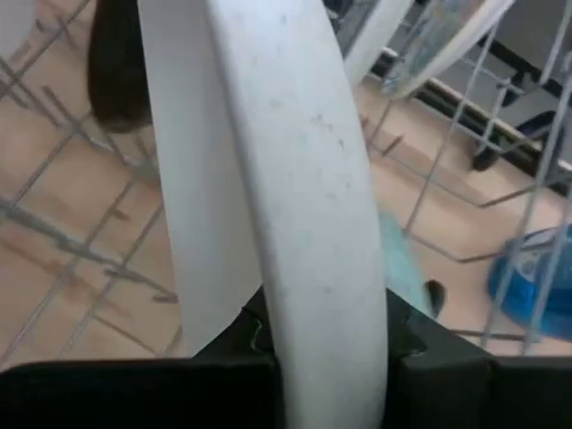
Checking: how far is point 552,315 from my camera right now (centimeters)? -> 32.5 cm
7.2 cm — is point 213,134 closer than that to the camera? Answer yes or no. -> No
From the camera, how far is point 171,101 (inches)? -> 7.1 in
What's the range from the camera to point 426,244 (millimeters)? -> 389 mm
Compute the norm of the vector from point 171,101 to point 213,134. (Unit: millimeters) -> 28 mm
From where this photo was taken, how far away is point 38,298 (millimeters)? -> 329 mm
